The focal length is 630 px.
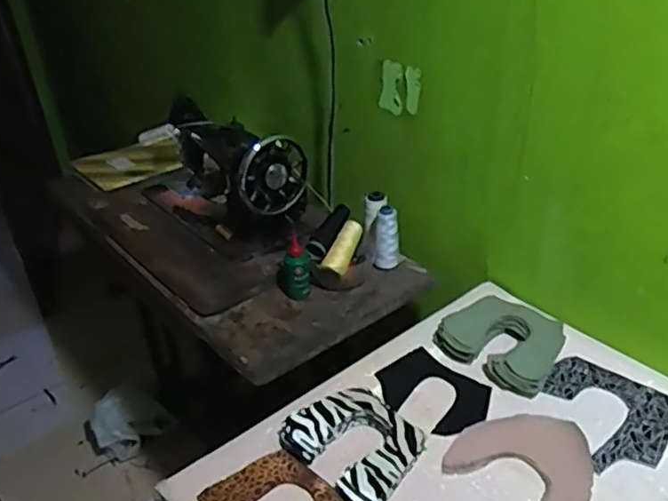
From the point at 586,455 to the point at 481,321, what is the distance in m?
0.25

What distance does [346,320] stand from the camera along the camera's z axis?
100.8 centimetres

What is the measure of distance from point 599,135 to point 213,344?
0.63 m

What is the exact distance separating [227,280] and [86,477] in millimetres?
875

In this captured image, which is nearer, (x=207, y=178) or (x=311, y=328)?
(x=311, y=328)

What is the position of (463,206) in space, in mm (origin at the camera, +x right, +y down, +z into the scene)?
(210, -70, 1027)

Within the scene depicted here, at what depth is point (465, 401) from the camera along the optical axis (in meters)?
0.84

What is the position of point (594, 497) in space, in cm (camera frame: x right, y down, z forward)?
(29.7, 28.1, 69.6)

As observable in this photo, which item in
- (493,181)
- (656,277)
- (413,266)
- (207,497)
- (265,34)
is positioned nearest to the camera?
(207,497)

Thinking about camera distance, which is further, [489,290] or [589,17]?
[489,290]

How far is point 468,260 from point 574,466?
394mm

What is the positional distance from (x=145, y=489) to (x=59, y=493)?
0.22m

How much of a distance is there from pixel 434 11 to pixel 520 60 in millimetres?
176

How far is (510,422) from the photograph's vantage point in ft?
2.58

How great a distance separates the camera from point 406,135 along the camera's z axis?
1089 mm

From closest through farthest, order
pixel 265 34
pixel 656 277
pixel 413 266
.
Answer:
1. pixel 656 277
2. pixel 413 266
3. pixel 265 34

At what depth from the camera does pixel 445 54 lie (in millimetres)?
982

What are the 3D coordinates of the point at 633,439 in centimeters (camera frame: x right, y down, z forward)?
(37.3, 23.5, 76.3)

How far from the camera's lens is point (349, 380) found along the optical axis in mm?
871

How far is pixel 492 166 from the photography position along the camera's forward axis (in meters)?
0.95

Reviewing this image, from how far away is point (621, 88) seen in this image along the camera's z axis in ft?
2.52

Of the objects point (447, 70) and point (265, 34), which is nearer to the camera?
point (447, 70)

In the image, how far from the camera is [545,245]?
3.089 feet
